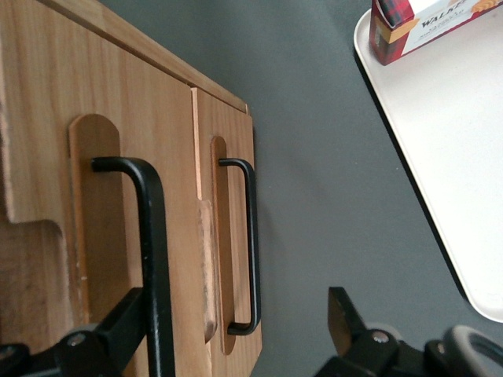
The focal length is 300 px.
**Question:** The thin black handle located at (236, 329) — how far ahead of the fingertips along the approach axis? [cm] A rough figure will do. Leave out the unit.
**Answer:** 12

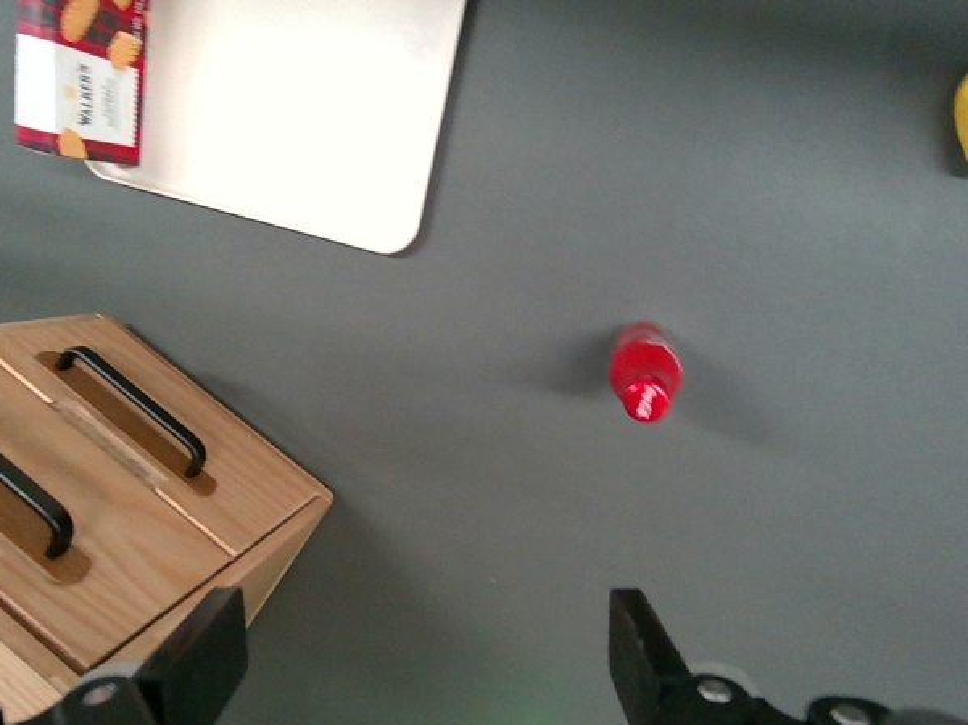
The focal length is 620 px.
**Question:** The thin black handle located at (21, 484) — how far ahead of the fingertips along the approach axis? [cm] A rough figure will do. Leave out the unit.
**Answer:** 26

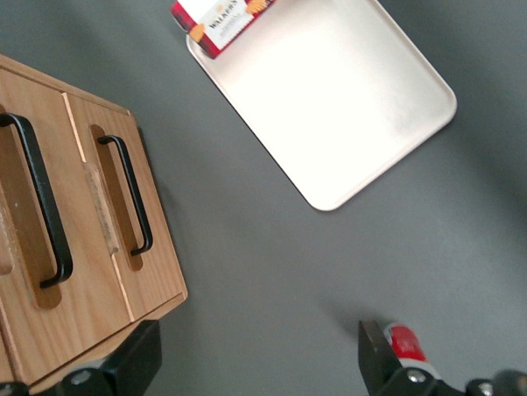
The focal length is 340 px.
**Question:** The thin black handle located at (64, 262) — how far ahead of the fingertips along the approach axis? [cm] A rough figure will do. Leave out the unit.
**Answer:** 15

